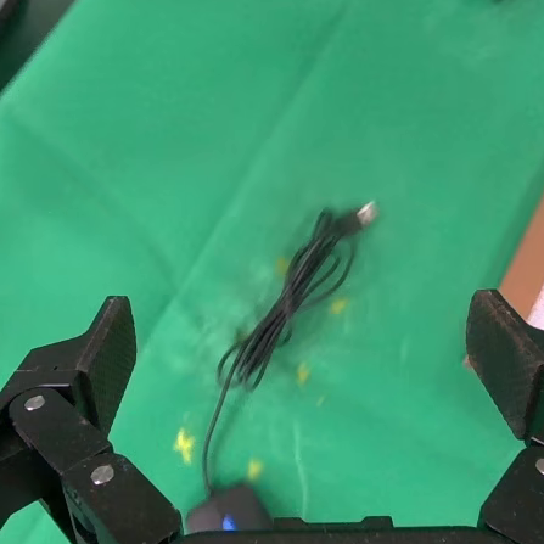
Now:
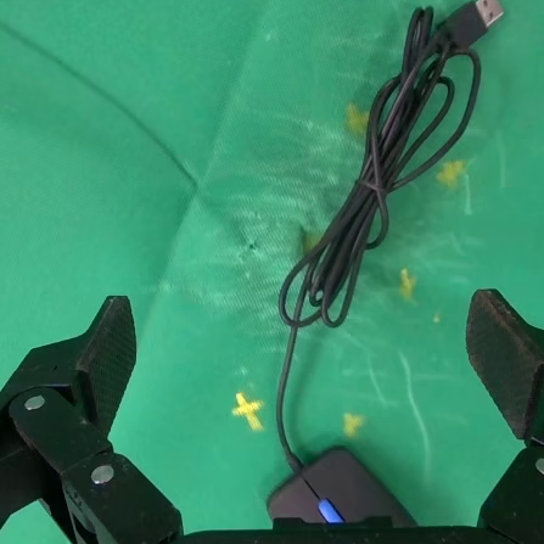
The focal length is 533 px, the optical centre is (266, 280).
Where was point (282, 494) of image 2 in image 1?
[197, 515]
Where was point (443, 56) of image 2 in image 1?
[335, 239]
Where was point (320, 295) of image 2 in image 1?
[246, 366]
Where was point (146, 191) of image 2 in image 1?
[146, 289]
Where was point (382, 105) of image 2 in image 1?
[298, 259]
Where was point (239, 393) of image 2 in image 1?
[180, 433]
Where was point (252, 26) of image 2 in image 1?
[226, 205]
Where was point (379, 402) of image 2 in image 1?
[274, 455]
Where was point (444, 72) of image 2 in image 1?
[335, 248]
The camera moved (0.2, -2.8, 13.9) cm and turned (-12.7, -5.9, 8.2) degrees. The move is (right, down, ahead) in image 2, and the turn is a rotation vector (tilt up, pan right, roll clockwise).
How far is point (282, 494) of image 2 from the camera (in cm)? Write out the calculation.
Match in image 1: (197, 515)
Lens distortion: small
Without the rotation = (197, 515) rotated by (12.7, 5.9, -8.2) degrees = (279, 387)
Parallax in y = 387 − 494 = -107 px
Pixels from centre = 387 − 280 = 107 px
Depth = (focal length × move down − pixels from centre × move ahead) / parallax = (533 × (-2.8) − 107 × 13.9) / (-107) = (-1492.4 − 1487.3) / (-107) = -2979.7 / (-107) = 27.8 cm
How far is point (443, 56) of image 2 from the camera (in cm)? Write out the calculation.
Match in image 1: (335, 239)
Lens distortion: small
Without the rotation = (335, 239) rotated by (12.7, 5.9, -8.2) degrees = (380, 100)
Parallax in x = 380 − 443 = -63 px
Pixels from centre = 380 − 266 = 114 px
Depth = (focal length × move right − pixels from centre × move ahead) / parallax = (533 × 0.2 − 114 × 13.9) / (-63) = (106.6 − 1584.6) / (-63) = -1478 / (-63) = 23.5 cm
